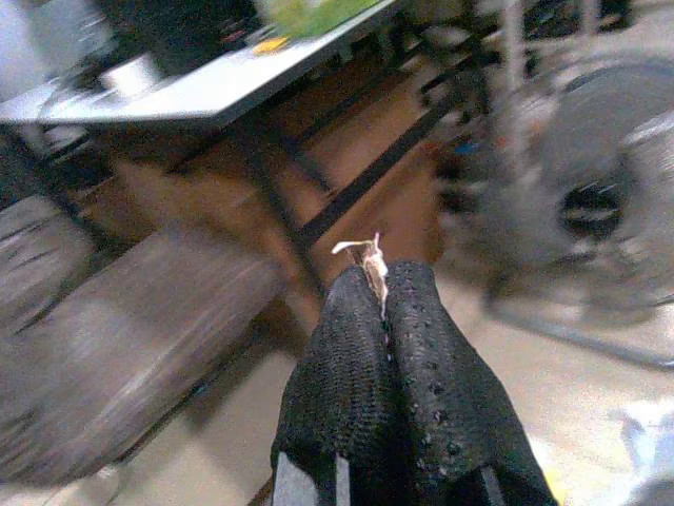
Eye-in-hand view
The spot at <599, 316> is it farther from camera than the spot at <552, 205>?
yes
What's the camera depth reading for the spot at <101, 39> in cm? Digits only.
100.2
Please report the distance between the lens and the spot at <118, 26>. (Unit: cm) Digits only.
79.4
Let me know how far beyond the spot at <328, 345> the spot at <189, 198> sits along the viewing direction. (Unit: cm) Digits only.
85.7
